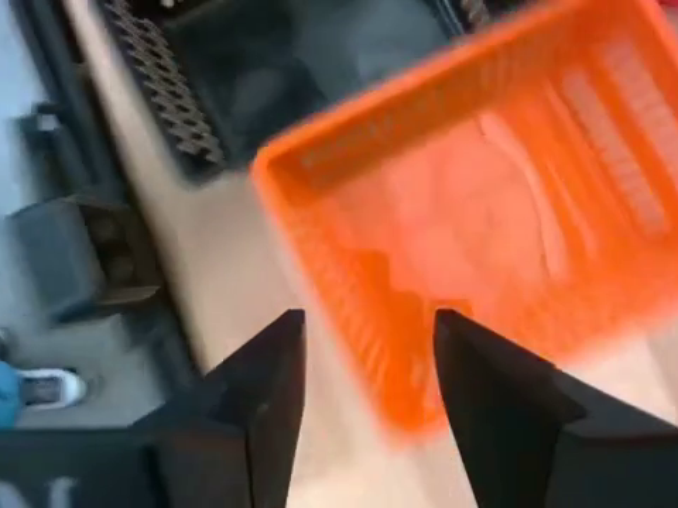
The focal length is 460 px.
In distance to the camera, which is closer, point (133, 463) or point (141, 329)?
point (133, 463)

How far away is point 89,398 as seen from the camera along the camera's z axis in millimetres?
211

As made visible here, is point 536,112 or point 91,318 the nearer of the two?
point 91,318

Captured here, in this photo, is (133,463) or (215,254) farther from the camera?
(215,254)

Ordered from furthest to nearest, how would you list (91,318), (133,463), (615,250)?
1. (615,250)
2. (91,318)
3. (133,463)

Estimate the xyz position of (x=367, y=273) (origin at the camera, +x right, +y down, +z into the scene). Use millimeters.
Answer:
(13, 9, 211)

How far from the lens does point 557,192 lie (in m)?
0.21

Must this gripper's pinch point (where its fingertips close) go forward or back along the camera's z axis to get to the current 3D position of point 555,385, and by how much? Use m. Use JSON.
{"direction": "back", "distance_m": 0.040}

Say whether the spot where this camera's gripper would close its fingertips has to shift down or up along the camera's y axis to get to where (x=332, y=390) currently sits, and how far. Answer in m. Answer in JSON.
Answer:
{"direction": "down", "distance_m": 0.044}

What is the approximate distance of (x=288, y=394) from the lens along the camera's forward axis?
79mm

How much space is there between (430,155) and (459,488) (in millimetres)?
153

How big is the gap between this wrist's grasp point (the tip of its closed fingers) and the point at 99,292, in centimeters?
10.4

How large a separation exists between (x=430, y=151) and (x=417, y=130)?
0.01 m

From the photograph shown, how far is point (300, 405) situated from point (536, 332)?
0.487ft

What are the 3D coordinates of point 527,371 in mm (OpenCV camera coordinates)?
(31, 19, 74)

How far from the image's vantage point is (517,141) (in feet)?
0.70

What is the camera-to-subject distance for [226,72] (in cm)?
22.0

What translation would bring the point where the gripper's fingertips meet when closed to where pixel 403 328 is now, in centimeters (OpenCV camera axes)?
(2.0, 1.5, 10.0)

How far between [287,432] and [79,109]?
0.21 meters

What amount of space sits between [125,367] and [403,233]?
144 mm

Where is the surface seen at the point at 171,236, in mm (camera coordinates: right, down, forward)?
(-80, -8, 217)

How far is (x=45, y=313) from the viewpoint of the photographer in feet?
0.51

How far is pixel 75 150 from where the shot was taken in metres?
0.21

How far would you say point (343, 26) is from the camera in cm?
22.0

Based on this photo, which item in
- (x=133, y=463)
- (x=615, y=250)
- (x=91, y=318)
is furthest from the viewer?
(x=615, y=250)

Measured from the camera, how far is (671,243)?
0.657ft

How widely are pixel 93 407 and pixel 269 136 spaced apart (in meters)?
0.15
